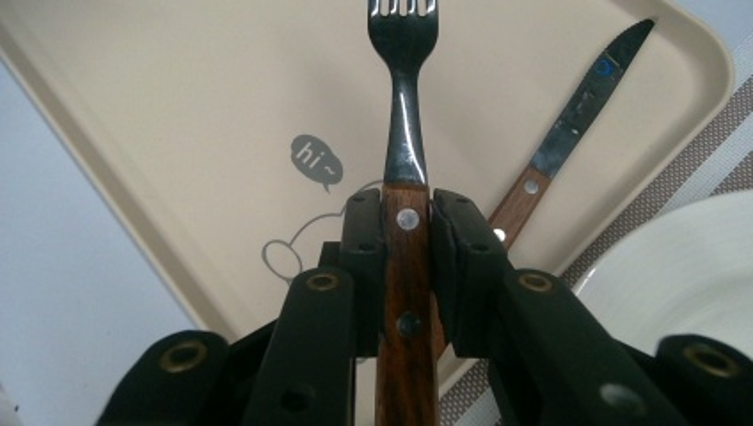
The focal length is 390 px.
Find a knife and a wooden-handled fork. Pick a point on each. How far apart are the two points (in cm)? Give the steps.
Knife: pixel (569, 134), depth ≈ 17.9 cm
Wooden-handled fork: pixel (405, 114), depth ≈ 10.0 cm
Offset across the image ≈ 8.3 cm
Depth offset = 17.9 - 10.0 = 7.9 cm
Total distance = √(offset across the image² + depth offset²) = √(8.3² + 7.9²) = 11.5 cm
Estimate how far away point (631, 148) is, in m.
0.18
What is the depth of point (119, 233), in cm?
18.7
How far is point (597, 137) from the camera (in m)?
0.18
